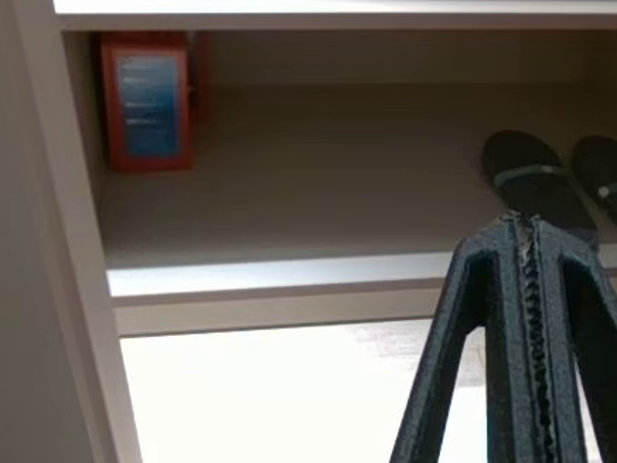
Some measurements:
[INFO] the point at (255, 448) vs the point at (579, 201) closest: the point at (255, 448)
[INFO] dist the point at (350, 289) to the point at (197, 266): 0.2 m
[INFO] distance from camera to the point at (197, 266): 1.2 m
[INFO] the point at (402, 55) vs the point at (350, 289) closest: the point at (350, 289)
[INFO] camera-to-point at (146, 121) distance: 1.3 m
